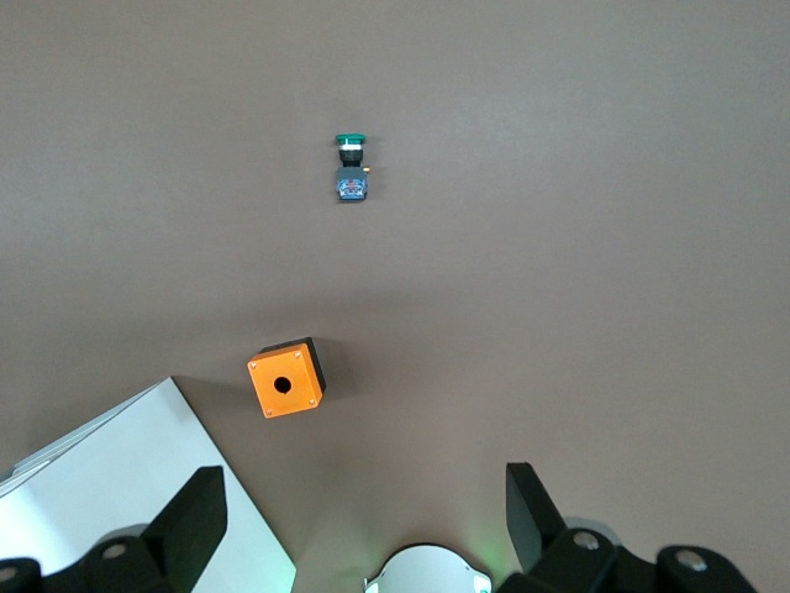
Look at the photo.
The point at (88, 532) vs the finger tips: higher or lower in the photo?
Lower.
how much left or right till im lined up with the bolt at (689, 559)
Right 6.8 centimetres.
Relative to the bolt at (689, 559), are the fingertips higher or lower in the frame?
Higher.
